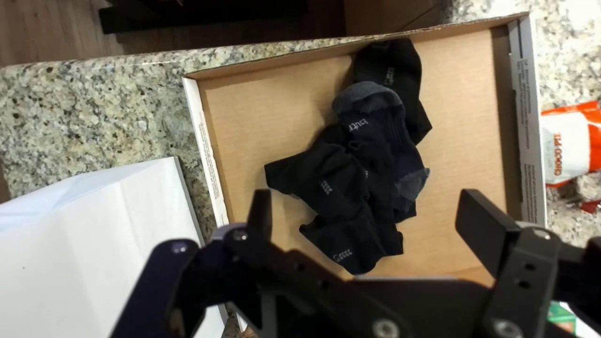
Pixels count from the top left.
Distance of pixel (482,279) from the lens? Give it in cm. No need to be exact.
45 cm
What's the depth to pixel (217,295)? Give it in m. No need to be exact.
0.11 m
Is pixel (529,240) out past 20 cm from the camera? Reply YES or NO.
NO
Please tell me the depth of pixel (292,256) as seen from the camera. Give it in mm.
98 mm
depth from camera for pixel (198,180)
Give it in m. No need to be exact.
0.43 m
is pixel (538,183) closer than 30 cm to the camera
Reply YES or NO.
NO
